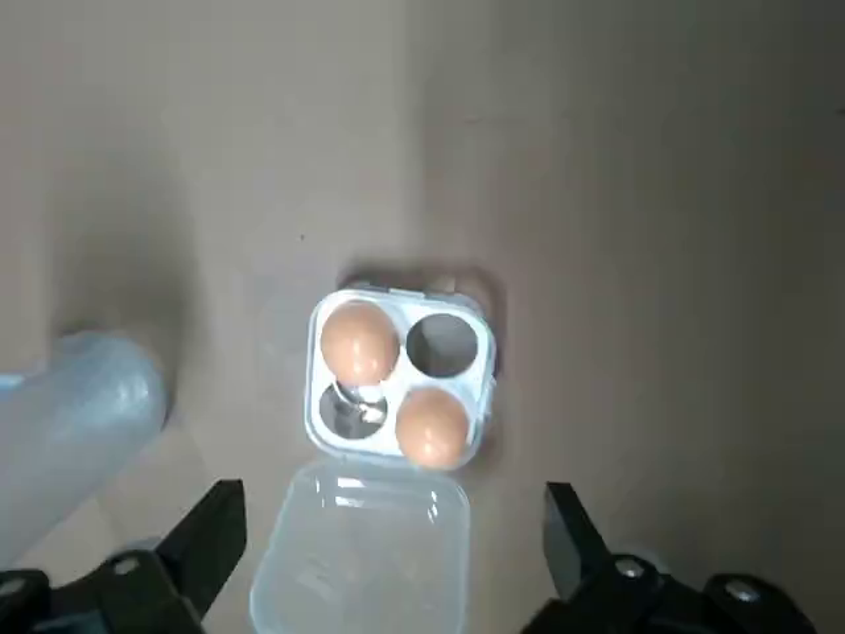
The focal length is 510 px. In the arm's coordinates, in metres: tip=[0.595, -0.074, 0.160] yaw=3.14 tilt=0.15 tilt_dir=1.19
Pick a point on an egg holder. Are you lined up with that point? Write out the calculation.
Egg holder: at (470, 386)
Where the gripper would land: (429, 340)
Gap right in the picture: about 0.025 m
Gap up in the picture: about -0.023 m
Picture right, in the arm's axes = (cos(yaw), sin(yaw)) = (cos(3.14), sin(3.14)) = (-1.000, 0.002)
Picture up, in the arm's axes = (-sin(yaw), cos(yaw)) = (-0.002, -1.000)
Move = gap right * picture right + gap up * picture up = 0.025 * (-1.000, 0.002) + (-0.023) * (-0.002, -1.000) = (-0.025, 0.023) m
New position = tip + move = (0.595, -0.074) + (-0.025, 0.023) = (0.570, -0.051) m
Distance to move = sqrt((-0.025)^2 + 0.023^2) = 0.034 m
Lined up (within 0.02 m)? 0.034 >= 0.02, so no
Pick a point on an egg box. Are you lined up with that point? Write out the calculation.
Egg box: at (446, 342)
Where the gripper would land: (429, 340)
Gap right in the picture: about 0.010 m
Gap up in the picture: about -0.002 m
Picture right, in the arm's axes = (cos(yaw), sin(yaw)) = (cos(3.14), sin(3.14)) = (-1.000, 0.002)
Picture up, in the arm's axes = (-sin(yaw), cos(yaw)) = (-0.002, -1.000)
Move = gap right * picture right + gap up * picture up = 0.010 * (-1.000, 0.002) + (-0.002) * (-0.002, -1.000) = (-0.010, 0.002) m
New position = tip + move = (0.595, -0.074) + (-0.010, 0.002) = (0.585, -0.072) m
Distance to move = sqrt((-0.010)^2 + 0.002^2) = 0.010 m
Lined up (within 0.02 m)? 0.010 < 0.02, so yes
